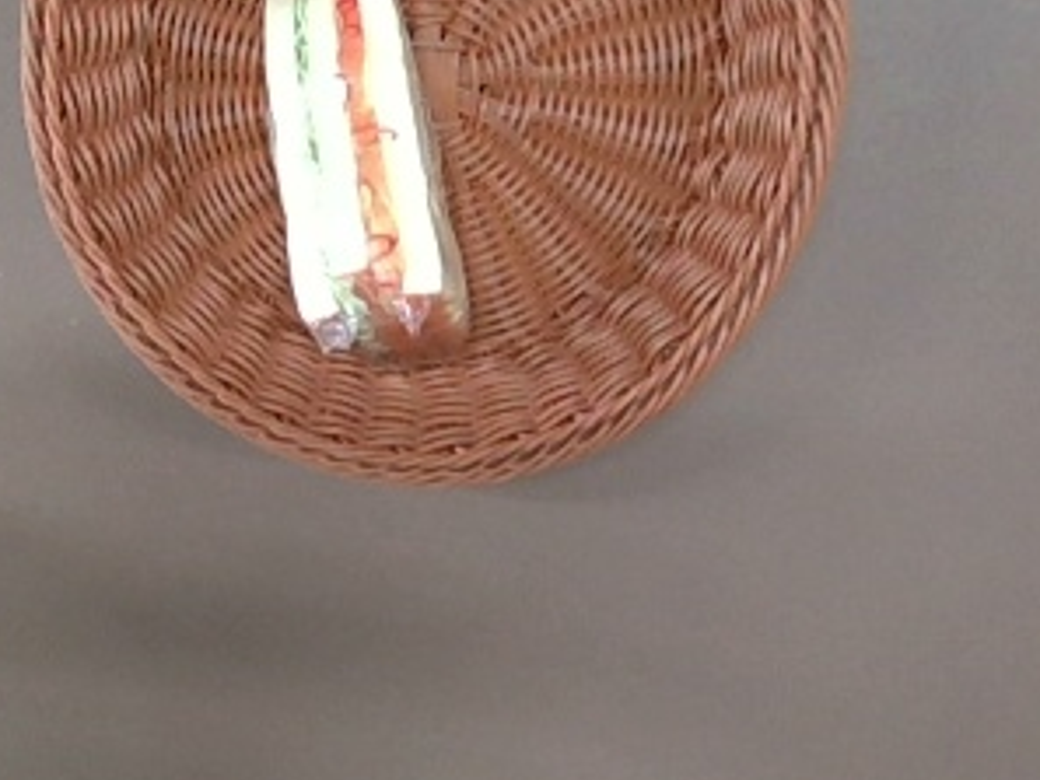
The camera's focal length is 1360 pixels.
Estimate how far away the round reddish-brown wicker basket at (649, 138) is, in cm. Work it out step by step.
True size ≈ 29.2 cm
Opposite edges: (22, 99), (842, 99)
Size in the image = 842 - 22 = 820 px
Depth = focal length × true size / size in the image = 1360 × 29.2 / 820 = 48.4 cm
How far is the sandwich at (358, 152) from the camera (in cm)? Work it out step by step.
True size ≈ 5.4 cm
Opposite edges: (273, 171), (430, 137)
Size in the image = √((430 - 273)² + (171 - 137)²) = 161 px
Depth = focal length × true size / size in the image = 1360 × 5.4 / 161 = 45.6 cm
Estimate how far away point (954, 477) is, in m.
0.57
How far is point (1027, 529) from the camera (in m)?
0.57
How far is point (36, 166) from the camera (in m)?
0.50
